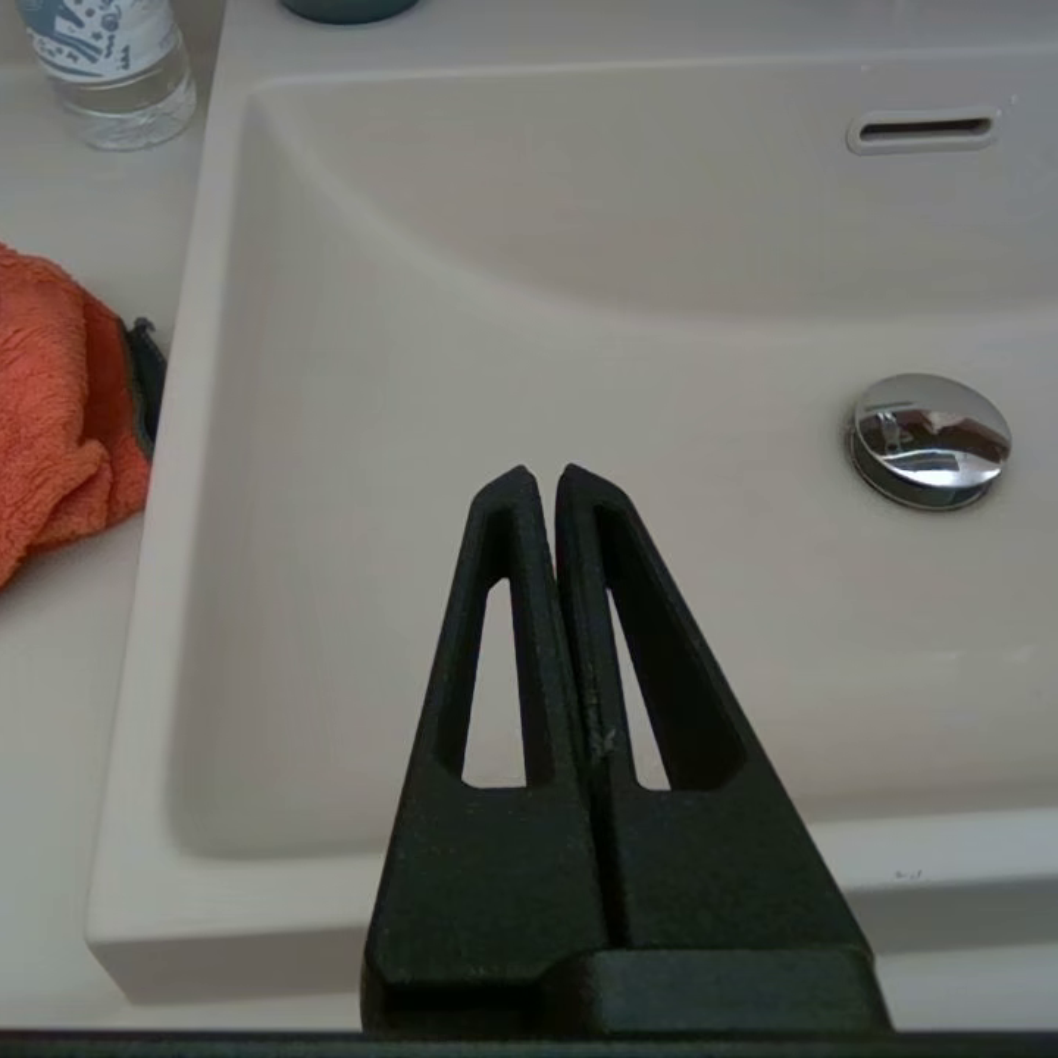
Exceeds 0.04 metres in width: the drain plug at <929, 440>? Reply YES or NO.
YES.
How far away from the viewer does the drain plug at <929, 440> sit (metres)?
Depth: 0.419 metres.
